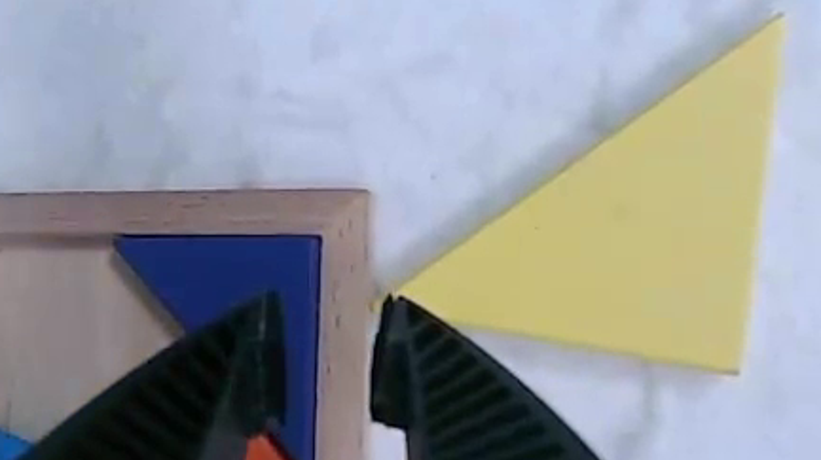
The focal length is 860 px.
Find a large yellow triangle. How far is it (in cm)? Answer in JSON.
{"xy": [624, 258], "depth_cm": 16.8}
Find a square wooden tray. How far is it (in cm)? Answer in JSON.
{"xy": [6, 315], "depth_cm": 20.7}
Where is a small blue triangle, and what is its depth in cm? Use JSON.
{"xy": [200, 273], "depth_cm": 18.8}
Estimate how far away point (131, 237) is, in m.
0.197
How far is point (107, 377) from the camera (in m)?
0.198
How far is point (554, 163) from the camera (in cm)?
18.0
